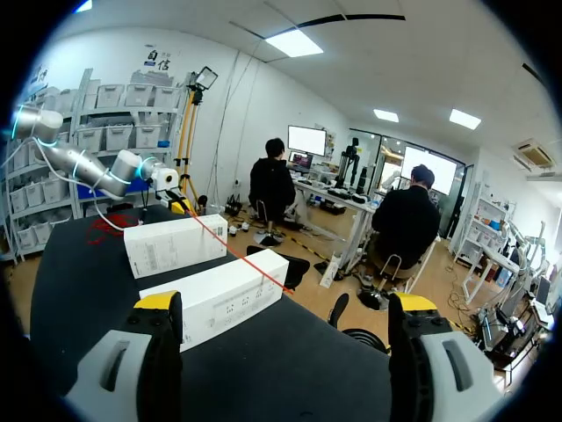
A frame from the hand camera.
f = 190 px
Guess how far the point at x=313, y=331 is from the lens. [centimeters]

32 centimeters

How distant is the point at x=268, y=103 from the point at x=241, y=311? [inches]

133 inches

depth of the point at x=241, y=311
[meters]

0.30 meters

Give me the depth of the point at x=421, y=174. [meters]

1.02 meters

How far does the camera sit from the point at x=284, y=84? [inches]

115 inches

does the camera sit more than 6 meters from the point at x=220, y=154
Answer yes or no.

no

